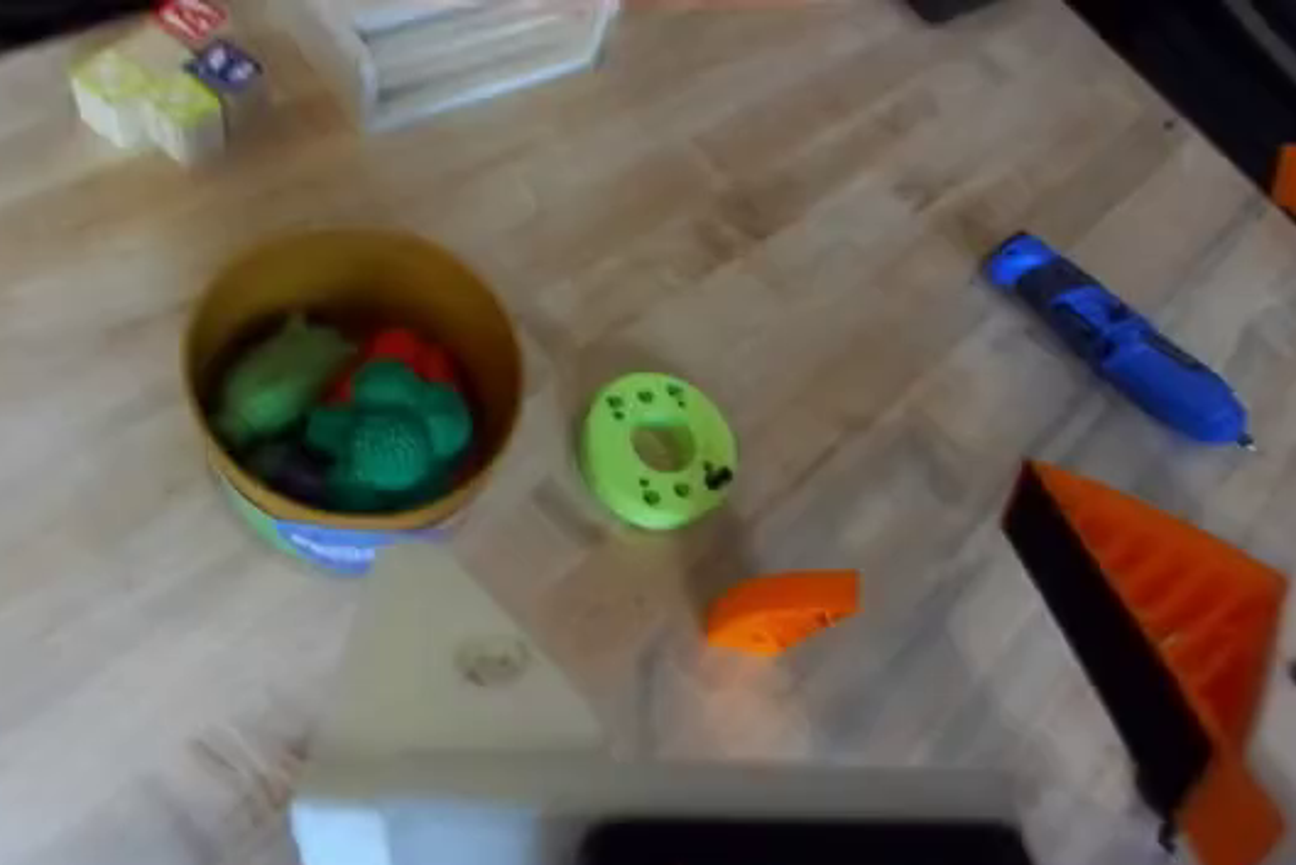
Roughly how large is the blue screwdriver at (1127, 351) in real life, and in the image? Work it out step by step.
Actual size ≈ 24.0 cm
Edge pixels: (997, 251), (1251, 447)
Apparent size = √((1251 - 997)² + (447 - 251)²) = 321 px
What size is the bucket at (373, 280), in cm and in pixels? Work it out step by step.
Actual size ≈ 13.9 cm
Edge pixels: (212, 466), (498, 301)
Apparent size = √((498 - 212)² + (466 - 301)²) = 330 px
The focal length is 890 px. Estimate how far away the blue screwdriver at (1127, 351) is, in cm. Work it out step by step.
Depth = focal length × actual size / apparent size = 890 × 24.0 / 321 = 66.5 cm
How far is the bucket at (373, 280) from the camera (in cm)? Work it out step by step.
Depth = focal length × actual size / apparent size = 890 × 13.9 / 330 = 37.5 cm
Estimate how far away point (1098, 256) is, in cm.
71.4
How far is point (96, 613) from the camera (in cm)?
38.7
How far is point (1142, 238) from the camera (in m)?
0.74
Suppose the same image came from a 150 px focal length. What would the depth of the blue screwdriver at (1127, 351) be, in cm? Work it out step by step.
Depth = focal length × actual size / apparent size = 150 × 24.0 / 321 = 11.2 cm
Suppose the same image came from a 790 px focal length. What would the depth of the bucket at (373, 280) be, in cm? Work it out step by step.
Depth = focal length × actual size / apparent size = 790 × 13.9 / 330 = 33.3 cm
